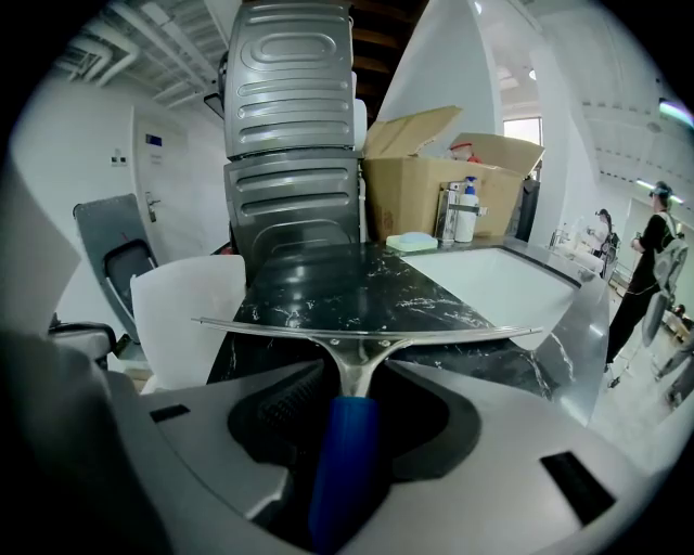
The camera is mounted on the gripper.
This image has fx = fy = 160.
Input: how far is the spot at [285, 285] from the spot at [487, 256] in real life
Give it in inches.
Output: roughly 21.0 inches
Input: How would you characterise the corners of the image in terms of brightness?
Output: The corners are dark, fading to black around a circular fisheye view.
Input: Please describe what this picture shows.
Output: A gripper holds a squeegee with a blue handle in front of a dark marbled counter with a sink, beside which stand a cardboard box and stacked grey appliances, while people are visible in the background on the right.
Input: Find the real distance, not the image one, between the spot at [261, 235] and the spot at [217, 218]. Give it in inches.
Output: roughly 109.5 inches
Input: Calculate the distance from the spot at [208, 306] to the black counter at [325, 285]. Give it in inches.
Output: roughly 13.8 inches
Input: Tell me how far into the scene the black counter at [325, 285] sits, measured from the camera. Give it in inches.
Output: roughly 8.6 inches
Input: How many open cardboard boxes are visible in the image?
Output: One cardboard box.
